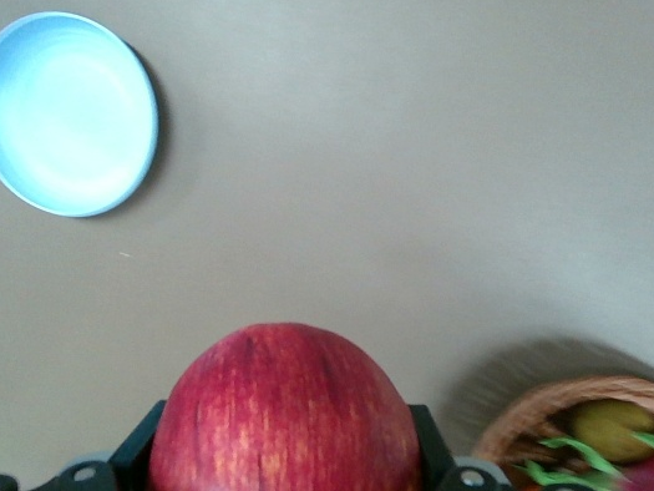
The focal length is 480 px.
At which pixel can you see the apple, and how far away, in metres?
(282, 433), 0.102 metres

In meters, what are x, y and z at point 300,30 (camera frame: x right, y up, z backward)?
(-0.025, 0.206, -0.467)

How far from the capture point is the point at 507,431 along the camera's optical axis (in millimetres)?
444

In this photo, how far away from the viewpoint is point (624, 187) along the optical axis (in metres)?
0.454

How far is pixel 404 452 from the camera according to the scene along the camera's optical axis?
0.115m

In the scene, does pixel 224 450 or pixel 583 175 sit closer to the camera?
pixel 224 450

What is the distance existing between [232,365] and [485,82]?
16.54 inches

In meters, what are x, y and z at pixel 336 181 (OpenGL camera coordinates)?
(0.010, 0.064, -0.487)

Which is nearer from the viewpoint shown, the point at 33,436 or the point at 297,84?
the point at 297,84

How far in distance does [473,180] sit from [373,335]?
18.9 cm

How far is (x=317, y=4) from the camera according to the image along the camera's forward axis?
461mm

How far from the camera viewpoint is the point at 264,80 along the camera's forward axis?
0.479m

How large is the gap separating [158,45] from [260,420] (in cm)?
47.6

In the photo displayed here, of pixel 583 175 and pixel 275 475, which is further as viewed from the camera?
pixel 583 175

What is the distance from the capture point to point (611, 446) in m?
0.438

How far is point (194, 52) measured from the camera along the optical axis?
48.2 cm

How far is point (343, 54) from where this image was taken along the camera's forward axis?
1.527 feet

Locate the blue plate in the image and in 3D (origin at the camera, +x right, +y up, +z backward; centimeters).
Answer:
(64,112), at (-27.6, 13.9, -50.4)

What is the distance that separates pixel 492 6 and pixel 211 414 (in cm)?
45.7
